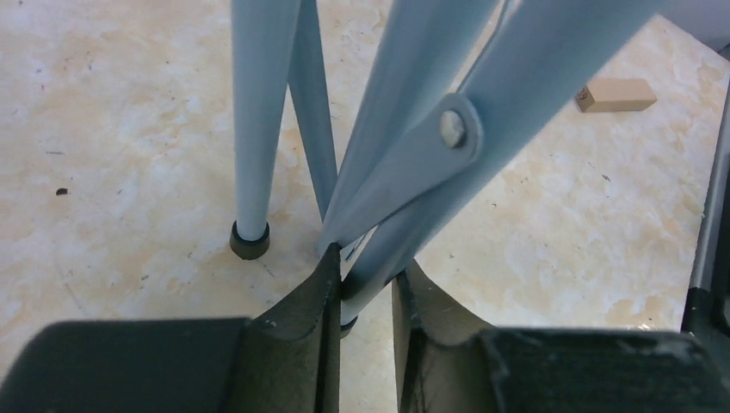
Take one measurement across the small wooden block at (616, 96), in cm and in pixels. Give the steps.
Actual size ≈ 3.0 cm
Edge pixels: (616, 77), (616, 111)
Size in pixels = 111 - 77 = 34 px
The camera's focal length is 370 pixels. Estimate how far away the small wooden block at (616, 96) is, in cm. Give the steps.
Depth = focal length * actual size / size in pixels = 370 * 3.0 / 34 = 32.6 cm
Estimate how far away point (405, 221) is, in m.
0.092
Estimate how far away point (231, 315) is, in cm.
18.2
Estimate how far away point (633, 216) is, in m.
0.279
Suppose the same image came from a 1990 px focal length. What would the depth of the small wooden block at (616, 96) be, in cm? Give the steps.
Depth = focal length * actual size / size in pixels = 1990 * 3.0 / 34 = 175.6 cm
